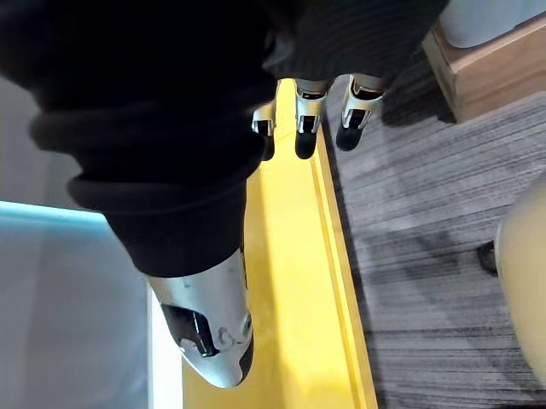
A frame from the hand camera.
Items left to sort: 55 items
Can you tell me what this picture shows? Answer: A black and silver robot hand is stretched over a bright yellow surface beside a grey wood-grain surface, with a wooden object in the top right corner and a pale rounded object at the right edge.
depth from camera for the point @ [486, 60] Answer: about 389 mm
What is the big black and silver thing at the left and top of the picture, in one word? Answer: Gripper
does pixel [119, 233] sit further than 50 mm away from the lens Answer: yes
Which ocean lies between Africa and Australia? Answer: The Indian Ocean lies between Africa and Australia.
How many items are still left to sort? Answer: There are 55 items left to sort.
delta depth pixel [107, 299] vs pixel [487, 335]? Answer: about 347 mm
